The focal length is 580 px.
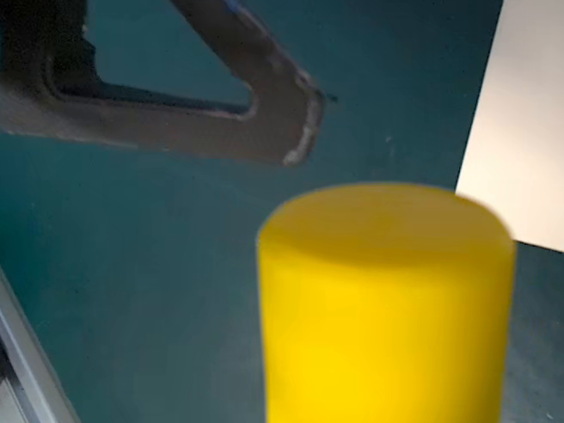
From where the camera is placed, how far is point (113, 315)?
292mm

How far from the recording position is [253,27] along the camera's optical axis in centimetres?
12.2

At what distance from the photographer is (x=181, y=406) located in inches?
10.15

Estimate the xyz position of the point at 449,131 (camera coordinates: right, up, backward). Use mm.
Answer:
(60, 26, -203)

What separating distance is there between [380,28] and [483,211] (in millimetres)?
180

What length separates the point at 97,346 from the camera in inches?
11.68

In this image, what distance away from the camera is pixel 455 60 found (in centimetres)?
20.6

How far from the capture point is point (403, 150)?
0.698 ft

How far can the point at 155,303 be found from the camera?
0.908 ft

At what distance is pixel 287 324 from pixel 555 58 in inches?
6.50

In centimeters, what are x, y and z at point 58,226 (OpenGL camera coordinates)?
(-11.6, -0.9, -32.7)

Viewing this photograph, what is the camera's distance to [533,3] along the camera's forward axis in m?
0.192

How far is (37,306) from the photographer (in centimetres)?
32.8

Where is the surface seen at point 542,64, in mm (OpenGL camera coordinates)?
(87, 45, -187)
